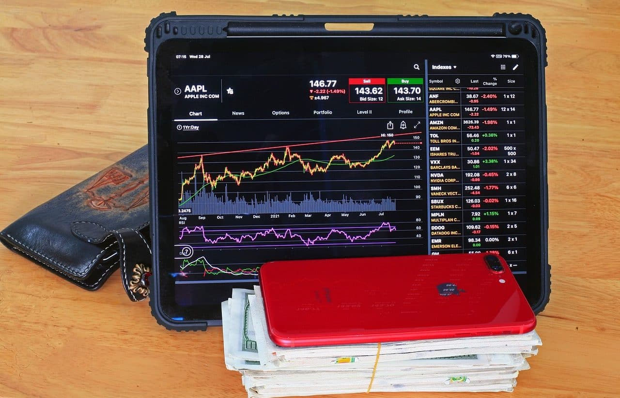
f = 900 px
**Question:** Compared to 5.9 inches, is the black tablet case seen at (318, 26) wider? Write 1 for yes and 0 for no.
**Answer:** 1

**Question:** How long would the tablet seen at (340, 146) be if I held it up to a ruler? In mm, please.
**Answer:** 255

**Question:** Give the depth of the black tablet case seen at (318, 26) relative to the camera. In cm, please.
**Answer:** 58

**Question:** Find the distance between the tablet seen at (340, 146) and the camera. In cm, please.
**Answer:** 58

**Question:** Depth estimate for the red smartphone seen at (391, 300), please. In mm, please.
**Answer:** 537

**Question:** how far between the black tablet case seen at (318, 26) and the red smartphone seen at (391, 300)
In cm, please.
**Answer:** 18

